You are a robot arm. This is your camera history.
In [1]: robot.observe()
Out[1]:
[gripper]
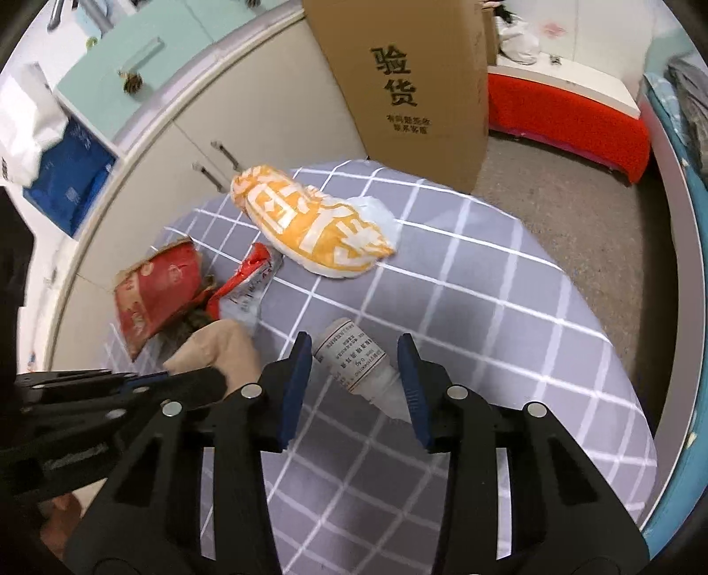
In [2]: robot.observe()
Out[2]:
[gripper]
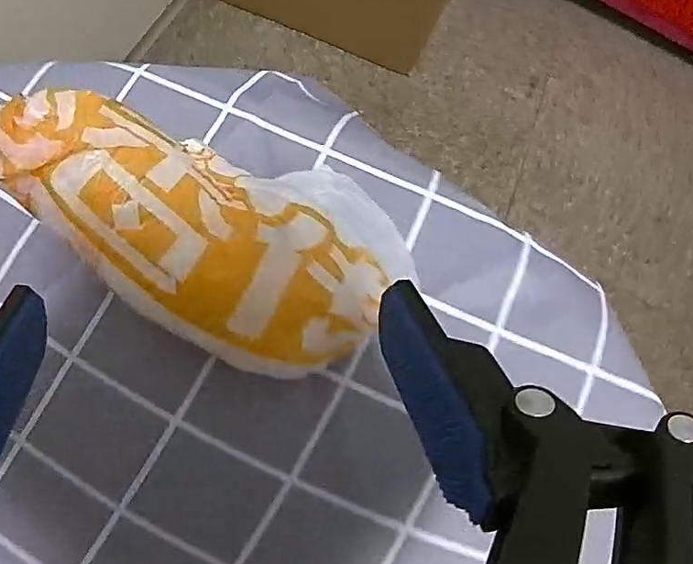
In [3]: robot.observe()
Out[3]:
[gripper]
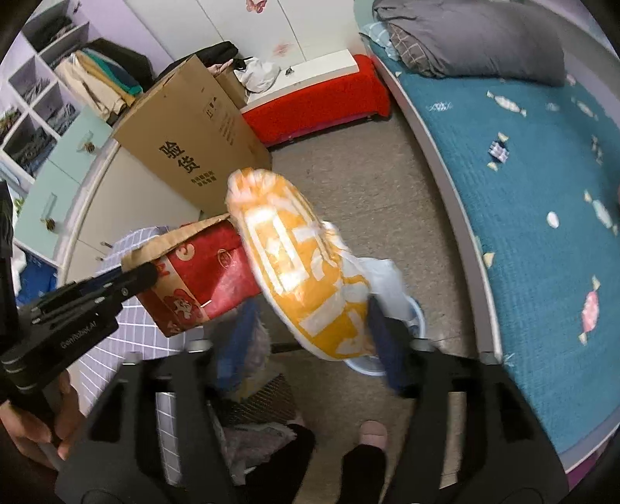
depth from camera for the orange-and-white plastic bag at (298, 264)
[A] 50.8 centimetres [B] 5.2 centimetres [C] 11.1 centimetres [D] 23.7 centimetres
C
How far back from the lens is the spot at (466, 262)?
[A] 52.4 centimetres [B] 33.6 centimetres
A
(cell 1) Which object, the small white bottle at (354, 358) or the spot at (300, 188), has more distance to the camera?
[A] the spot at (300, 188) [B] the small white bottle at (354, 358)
A
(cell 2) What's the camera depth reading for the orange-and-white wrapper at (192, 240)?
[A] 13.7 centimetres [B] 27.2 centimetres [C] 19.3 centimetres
A
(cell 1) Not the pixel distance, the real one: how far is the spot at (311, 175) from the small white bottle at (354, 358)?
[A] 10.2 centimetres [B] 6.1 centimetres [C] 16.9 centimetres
C
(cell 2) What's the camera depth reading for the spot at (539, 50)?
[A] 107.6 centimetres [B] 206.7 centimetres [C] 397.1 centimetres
A
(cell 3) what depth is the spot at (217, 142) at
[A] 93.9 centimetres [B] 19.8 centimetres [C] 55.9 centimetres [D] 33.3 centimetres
A
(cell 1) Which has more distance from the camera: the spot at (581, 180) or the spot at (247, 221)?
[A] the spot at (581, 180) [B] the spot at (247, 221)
A
